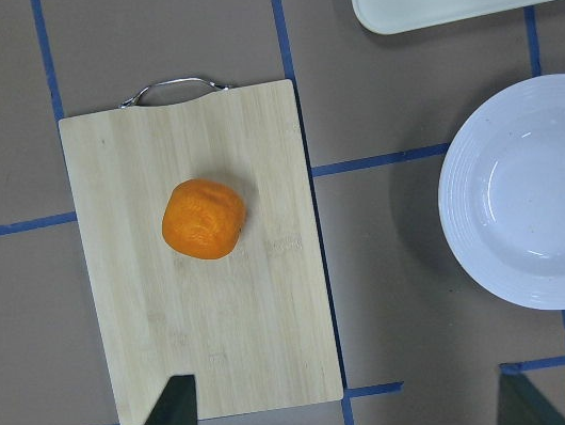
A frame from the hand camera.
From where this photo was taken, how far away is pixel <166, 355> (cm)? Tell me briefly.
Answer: The distance between the lens and pixel <166, 355> is 53.4cm.
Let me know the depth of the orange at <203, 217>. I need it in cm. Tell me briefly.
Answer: In camera coordinates, the orange at <203, 217> has a depth of 44.7cm.
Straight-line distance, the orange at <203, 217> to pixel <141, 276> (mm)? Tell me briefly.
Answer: The orange at <203, 217> and pixel <141, 276> sit about 126mm from each other.
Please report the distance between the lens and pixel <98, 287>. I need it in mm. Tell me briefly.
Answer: The estimated depth of pixel <98, 287> from the camera is 532mm.
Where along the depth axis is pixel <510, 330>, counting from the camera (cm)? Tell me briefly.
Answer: The estimated depth of pixel <510, 330> from the camera is 50.5cm.
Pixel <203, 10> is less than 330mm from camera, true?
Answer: no
